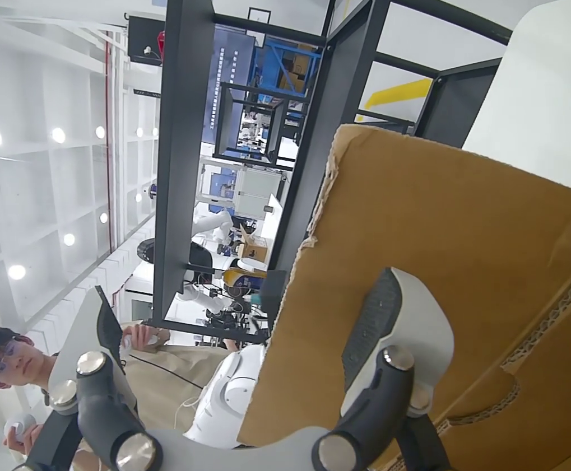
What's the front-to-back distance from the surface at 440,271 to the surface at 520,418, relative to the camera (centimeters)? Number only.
4.2
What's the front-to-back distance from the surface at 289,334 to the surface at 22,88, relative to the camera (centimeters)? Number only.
317.5
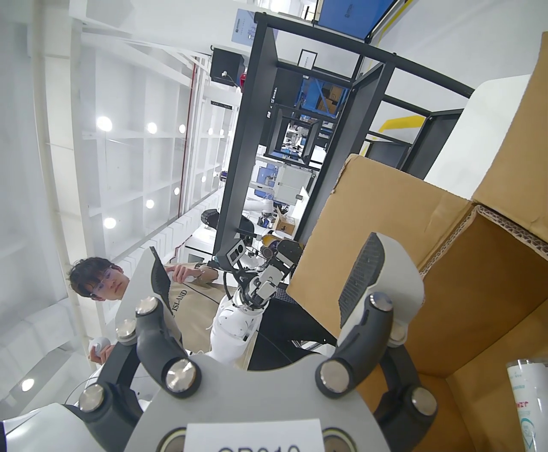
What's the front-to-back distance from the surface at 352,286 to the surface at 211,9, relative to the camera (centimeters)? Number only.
281.9
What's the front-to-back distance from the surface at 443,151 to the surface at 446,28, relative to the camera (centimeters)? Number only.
98.4
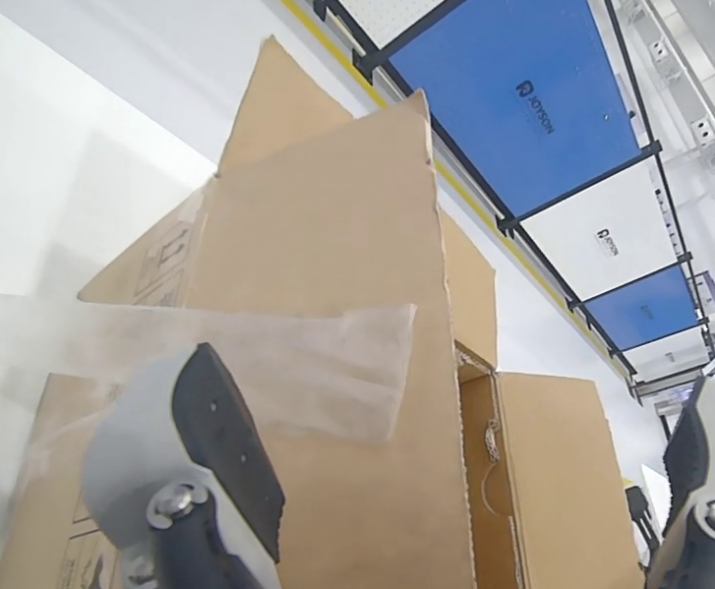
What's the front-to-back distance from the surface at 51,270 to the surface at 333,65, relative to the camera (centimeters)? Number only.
190.7
